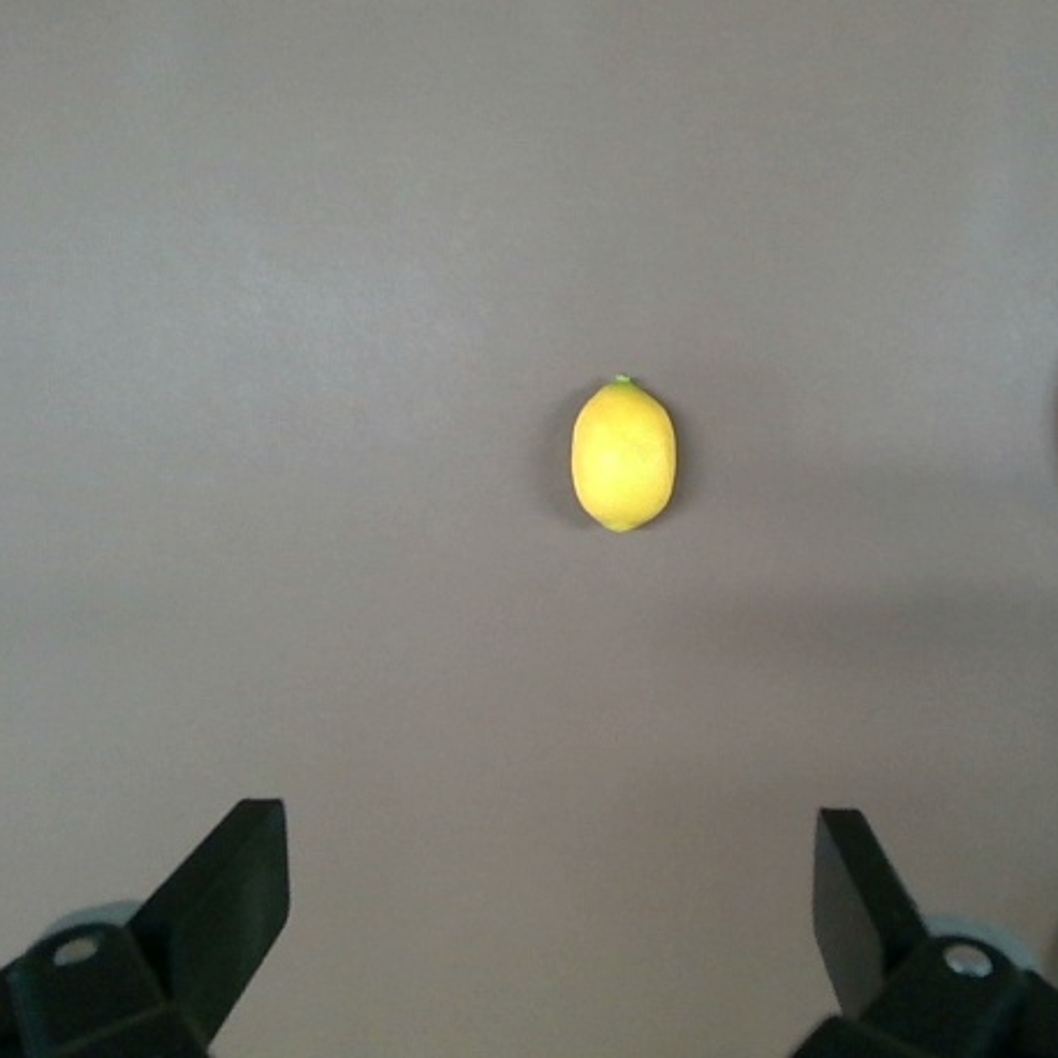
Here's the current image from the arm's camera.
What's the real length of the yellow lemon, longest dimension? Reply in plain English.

Maybe 0.093 metres.

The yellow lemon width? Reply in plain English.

That'd be about 0.062 metres.

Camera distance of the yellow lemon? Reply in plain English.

The yellow lemon sits about 0.516 metres away.

